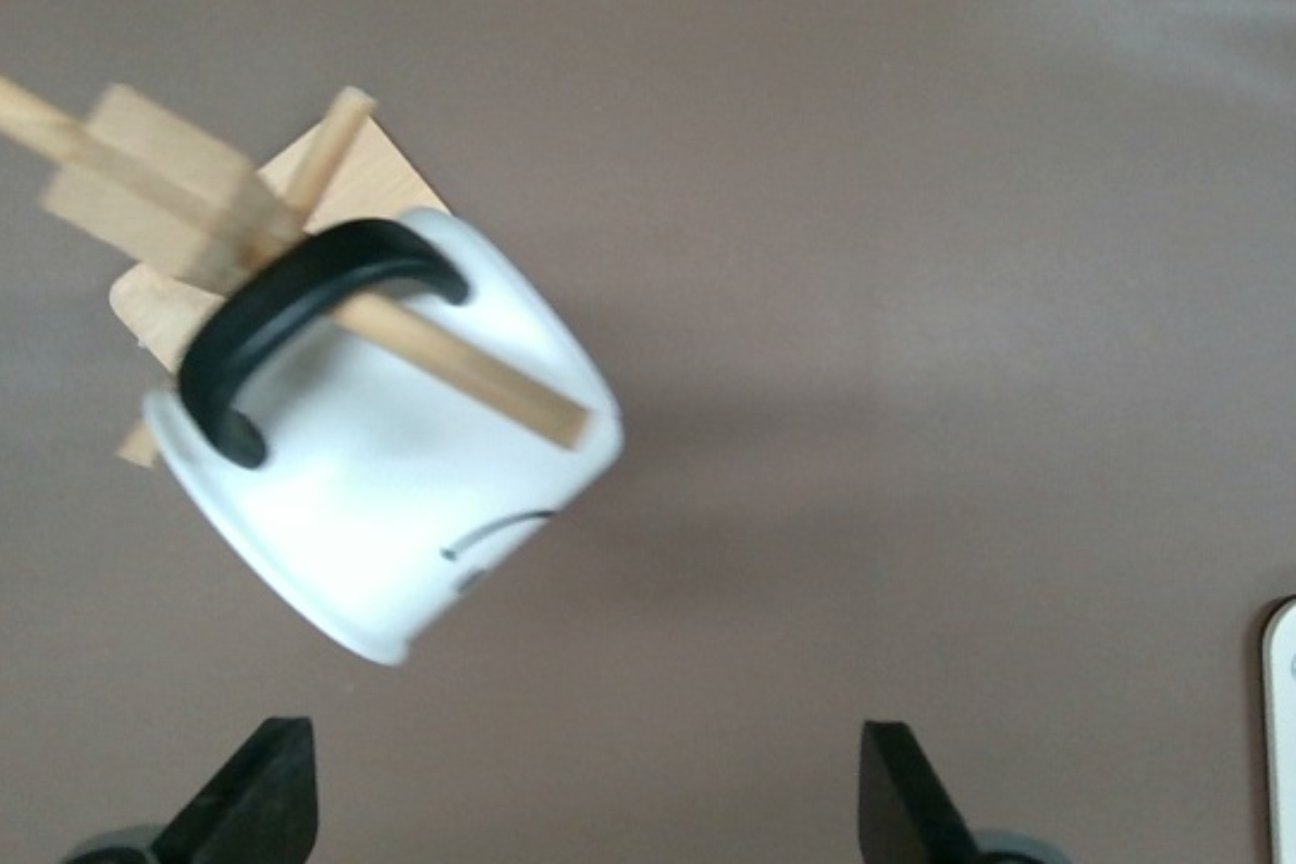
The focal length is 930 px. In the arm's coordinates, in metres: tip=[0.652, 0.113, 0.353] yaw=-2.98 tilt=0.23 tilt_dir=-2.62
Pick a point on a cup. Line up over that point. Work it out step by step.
Cup: pixel (390, 473)
Where the gripper would land: (495, 530)
Offset right in the picture ≈ -0.036 m
Offset up in the picture ≈ 0.051 m
Picture right, in the arm's axes = (cos(yaw), sin(yaw)) = (cos(-2.98), sin(-2.98)) = (-0.987, -0.161)
Picture up, in the arm's axes = (-sin(yaw), cos(yaw)) = (0.161, -0.987)
Move = offset right × picture right + offset up × picture up = -0.036 × (-0.987, -0.161) + 0.051 × (0.161, -0.987) = (0.044, -0.045) m
New position = tip + move = (0.652, 0.113) + (0.044, -0.045) = (0.696, 0.068) m
Distance to move = √(0.044² + (-0.045)²) = 0.063 m
Already lined up (within 0.02 m)? 0.063 ≥ 0.02, so no
